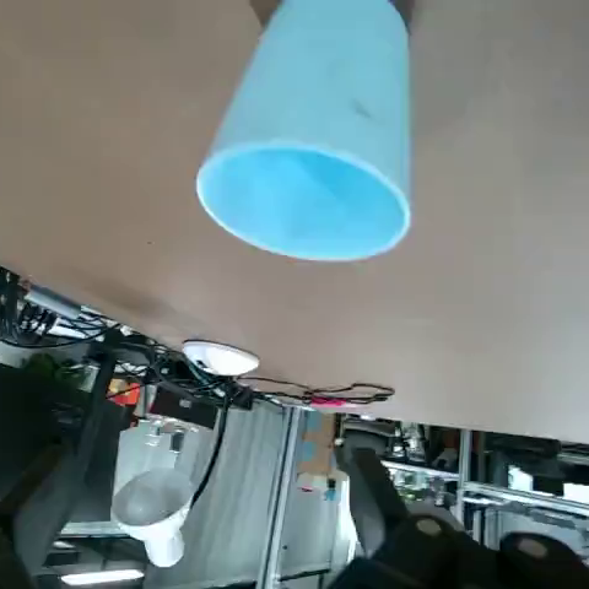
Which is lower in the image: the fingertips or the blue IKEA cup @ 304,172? The fingertips.
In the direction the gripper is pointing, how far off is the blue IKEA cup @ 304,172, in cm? 5.6 cm.
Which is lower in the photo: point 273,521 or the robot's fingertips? Point 273,521.
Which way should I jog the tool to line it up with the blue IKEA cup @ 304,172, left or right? Right.
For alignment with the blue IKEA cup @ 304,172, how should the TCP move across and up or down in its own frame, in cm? Right 3.4 cm / up 9.8 cm.
